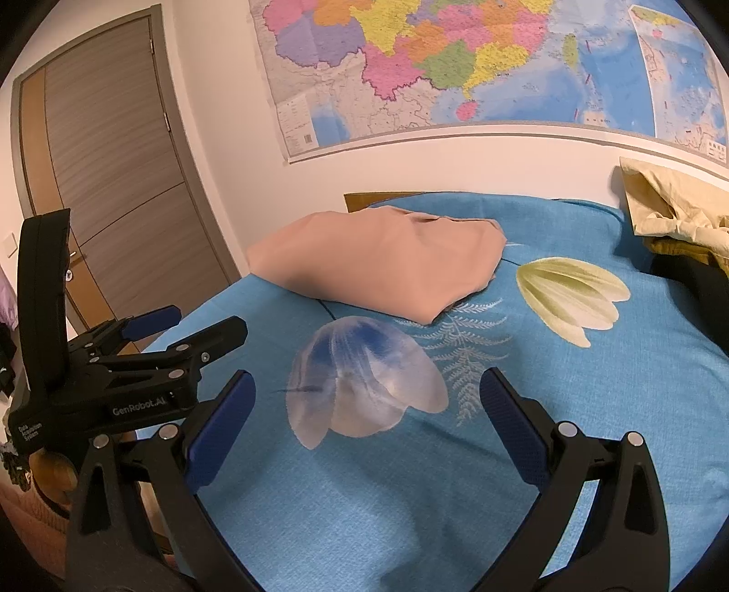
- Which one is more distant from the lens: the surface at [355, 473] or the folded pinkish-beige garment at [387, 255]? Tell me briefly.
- That would be the folded pinkish-beige garment at [387, 255].
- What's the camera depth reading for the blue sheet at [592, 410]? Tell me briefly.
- It's roughly 5.2 inches from the lens.
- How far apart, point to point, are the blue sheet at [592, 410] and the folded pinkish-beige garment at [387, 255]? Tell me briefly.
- roughly 8.9 inches
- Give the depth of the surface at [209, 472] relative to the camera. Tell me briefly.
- Roughly 2.5 inches from the viewpoint.
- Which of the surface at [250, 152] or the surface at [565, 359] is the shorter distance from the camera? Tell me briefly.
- Going with the surface at [565, 359].
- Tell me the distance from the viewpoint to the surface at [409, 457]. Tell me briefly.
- That's 6.0 inches.
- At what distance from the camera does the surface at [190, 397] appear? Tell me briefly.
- The depth is 3.8 inches.
